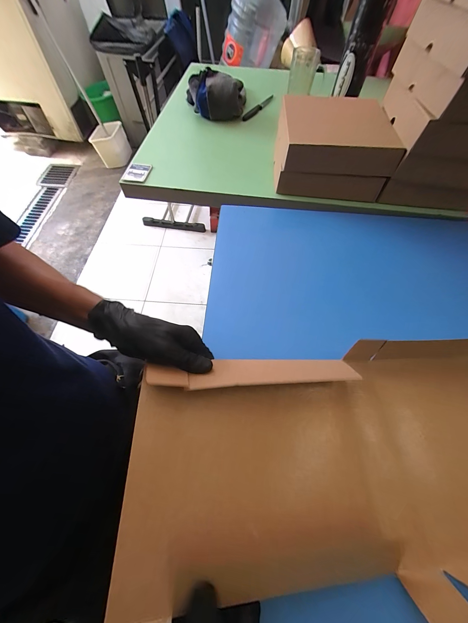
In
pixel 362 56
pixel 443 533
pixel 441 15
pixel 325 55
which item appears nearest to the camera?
pixel 443 533

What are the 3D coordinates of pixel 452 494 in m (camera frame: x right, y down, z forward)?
(0.263, 0.220, 0.280)

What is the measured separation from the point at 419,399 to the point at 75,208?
2036 mm

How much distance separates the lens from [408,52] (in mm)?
436

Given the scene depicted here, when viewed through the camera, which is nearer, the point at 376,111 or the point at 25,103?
the point at 376,111

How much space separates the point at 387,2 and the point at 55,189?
2.12 m

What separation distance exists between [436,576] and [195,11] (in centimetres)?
258.4

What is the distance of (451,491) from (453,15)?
652 mm

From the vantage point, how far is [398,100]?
472 mm

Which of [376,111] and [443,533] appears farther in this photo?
[376,111]

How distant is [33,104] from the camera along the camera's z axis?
1.60 m

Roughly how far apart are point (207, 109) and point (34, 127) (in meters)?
1.92

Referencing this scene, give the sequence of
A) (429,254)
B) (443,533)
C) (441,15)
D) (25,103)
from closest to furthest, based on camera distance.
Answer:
(443,533), (441,15), (429,254), (25,103)

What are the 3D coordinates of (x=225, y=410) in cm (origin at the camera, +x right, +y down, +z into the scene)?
(-1.1, 12.1, 28.6)

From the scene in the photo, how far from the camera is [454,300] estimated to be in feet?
1.72

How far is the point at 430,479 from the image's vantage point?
0.29 m

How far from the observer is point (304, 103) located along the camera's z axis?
0.57 meters

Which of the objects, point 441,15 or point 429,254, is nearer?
point 441,15

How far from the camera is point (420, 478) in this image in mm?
288

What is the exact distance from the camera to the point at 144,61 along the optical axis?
846mm

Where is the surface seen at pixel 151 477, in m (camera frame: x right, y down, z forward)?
(-0.084, 0.168, 0.237)

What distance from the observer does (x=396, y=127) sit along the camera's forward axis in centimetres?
48.0

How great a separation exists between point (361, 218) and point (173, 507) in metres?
0.60
